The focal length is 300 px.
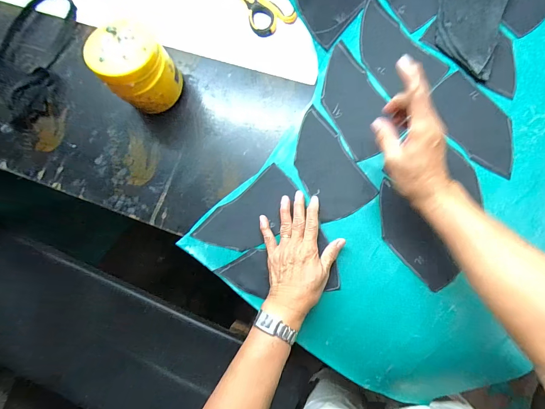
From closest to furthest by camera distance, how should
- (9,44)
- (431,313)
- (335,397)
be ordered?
(431,313) < (9,44) < (335,397)

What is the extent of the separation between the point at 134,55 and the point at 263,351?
0.408m

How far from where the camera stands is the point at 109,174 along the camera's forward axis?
50.5cm

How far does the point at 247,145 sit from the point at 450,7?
0.373 m

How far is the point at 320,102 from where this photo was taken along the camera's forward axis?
46.3 centimetres

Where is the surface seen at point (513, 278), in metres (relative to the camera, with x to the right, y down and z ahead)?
(0.224, 0.069, 0.251)

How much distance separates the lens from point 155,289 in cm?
129.5

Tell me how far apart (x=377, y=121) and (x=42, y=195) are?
90.2 centimetres

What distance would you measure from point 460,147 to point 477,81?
102 mm

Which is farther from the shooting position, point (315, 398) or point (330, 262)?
point (315, 398)

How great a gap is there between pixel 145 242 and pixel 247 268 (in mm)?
927

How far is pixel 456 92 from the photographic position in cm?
43.7

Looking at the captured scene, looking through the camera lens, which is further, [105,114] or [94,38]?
[105,114]

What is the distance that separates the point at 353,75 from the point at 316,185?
17.9 centimetres

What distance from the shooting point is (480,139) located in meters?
0.424

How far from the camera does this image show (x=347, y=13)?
456mm

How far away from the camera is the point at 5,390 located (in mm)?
1476

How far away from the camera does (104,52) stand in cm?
40.9

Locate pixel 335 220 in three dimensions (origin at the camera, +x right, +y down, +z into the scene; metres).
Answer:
(0.097, 0.026, 0.439)

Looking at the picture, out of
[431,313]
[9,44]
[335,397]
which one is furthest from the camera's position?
[335,397]

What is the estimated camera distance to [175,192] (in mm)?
491

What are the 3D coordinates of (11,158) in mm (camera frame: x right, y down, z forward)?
(-405, -70, 517)
